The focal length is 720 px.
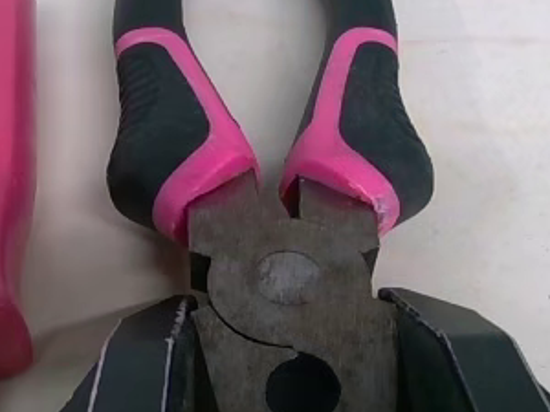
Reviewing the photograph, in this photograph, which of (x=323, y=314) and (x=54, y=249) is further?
(x=54, y=249)

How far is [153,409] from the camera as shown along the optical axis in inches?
2.49

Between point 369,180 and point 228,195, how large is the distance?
0.020m

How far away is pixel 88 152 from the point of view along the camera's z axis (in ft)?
0.402

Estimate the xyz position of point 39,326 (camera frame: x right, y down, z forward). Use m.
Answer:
(-0.034, 0.018, 0.101)

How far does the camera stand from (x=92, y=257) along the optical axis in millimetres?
110

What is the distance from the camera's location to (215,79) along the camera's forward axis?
5.26 inches

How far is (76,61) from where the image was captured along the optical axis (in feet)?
0.445

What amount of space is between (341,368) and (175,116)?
0.147ft

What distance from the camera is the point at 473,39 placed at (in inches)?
5.85

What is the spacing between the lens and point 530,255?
11.8cm

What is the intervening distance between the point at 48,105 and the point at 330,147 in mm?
55

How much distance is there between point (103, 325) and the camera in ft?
0.338

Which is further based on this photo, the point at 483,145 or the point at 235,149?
the point at 483,145

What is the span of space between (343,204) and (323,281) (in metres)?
0.015

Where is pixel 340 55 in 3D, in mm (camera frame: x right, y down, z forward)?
(10, -24, 118)

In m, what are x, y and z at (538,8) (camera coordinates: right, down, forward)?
(0.054, -0.041, 0.157)

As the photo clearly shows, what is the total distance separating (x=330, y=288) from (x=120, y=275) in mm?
37

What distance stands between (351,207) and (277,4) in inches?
2.55

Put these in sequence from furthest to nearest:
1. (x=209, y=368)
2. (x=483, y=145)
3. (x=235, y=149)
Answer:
1. (x=483, y=145)
2. (x=235, y=149)
3. (x=209, y=368)

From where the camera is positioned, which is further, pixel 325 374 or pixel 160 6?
pixel 160 6

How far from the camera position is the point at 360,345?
82 mm

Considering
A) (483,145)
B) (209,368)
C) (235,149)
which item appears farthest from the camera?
(483,145)
